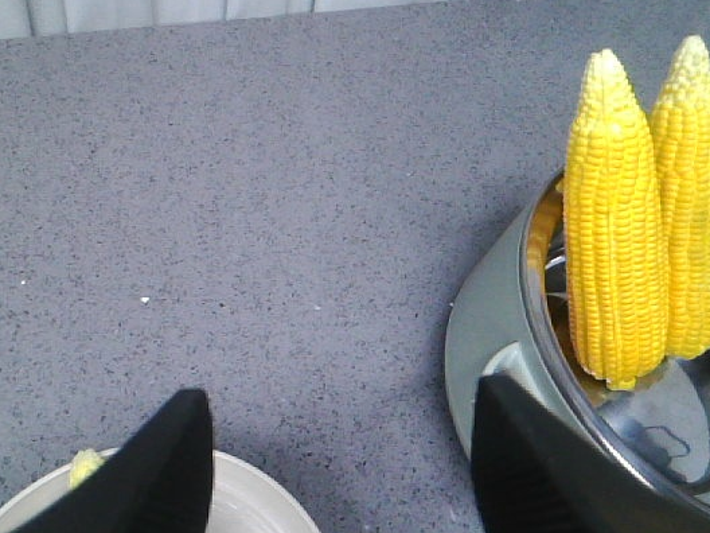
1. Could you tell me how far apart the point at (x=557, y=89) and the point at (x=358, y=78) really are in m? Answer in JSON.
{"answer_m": 0.193}
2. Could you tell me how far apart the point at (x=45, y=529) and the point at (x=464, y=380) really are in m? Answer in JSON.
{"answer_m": 0.317}
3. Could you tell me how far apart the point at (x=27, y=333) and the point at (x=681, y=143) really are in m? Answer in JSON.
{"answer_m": 0.387}
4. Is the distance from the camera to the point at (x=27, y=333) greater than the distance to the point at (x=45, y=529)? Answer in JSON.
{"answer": true}
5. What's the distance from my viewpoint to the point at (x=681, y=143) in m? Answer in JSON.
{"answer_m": 0.359}
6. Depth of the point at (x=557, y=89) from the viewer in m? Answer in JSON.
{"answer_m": 0.631}
